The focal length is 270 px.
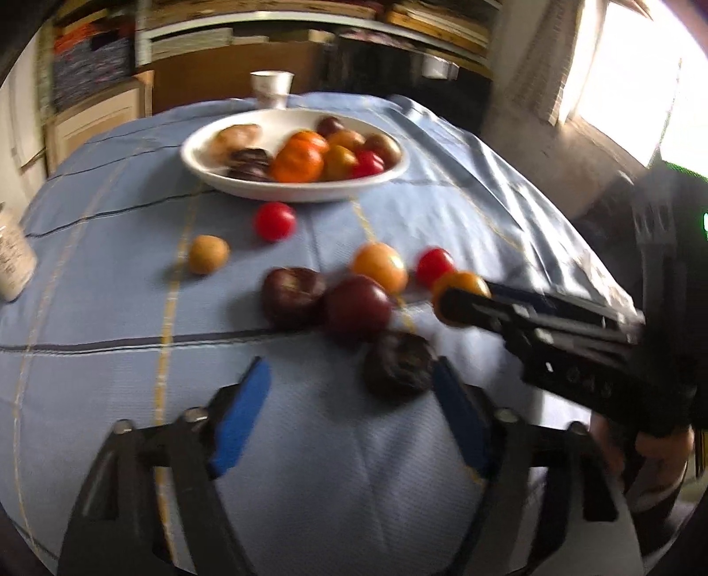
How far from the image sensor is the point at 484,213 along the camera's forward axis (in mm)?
296

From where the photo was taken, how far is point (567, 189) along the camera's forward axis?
1.013 m

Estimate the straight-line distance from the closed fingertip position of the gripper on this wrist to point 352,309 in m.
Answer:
0.028

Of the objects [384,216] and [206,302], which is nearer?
[206,302]

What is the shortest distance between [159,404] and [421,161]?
413mm

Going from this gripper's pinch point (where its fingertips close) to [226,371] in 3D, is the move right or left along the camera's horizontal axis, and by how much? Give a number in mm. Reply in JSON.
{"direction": "left", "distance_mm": 69}

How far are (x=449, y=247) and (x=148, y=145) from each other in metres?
0.480

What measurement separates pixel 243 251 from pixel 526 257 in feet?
0.876

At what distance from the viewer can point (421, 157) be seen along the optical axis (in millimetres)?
371

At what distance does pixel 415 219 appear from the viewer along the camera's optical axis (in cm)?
25.9

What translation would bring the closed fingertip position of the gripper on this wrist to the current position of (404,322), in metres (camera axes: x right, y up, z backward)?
(0.036, 0.015, -0.048)

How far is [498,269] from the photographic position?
234 mm

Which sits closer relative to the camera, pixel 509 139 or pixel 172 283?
pixel 172 283

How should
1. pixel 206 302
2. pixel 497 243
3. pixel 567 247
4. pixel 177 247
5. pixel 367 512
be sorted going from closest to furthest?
pixel 367 512 → pixel 206 302 → pixel 177 247 → pixel 497 243 → pixel 567 247

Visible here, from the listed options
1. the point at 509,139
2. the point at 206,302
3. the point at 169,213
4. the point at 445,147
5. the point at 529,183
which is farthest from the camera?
the point at 509,139

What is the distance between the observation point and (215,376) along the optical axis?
13.3 cm

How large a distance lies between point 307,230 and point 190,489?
202mm

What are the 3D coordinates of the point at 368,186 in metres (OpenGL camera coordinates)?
(0.016, 0.092, -0.226)

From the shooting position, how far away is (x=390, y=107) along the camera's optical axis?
55.2 centimetres

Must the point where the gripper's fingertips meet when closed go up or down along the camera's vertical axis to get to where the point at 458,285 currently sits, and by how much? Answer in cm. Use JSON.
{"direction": "up", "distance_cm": 3.9}

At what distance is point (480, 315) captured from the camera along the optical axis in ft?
0.403

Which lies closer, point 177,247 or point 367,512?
point 367,512

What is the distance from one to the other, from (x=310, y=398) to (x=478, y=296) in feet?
0.338

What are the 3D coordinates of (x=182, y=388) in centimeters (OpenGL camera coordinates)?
(-9.3, -5.3, -12.4)

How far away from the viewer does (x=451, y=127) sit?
0.509 m

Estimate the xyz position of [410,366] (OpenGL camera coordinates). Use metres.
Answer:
(0.031, -0.038, -0.134)

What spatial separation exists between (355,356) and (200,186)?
23.6cm
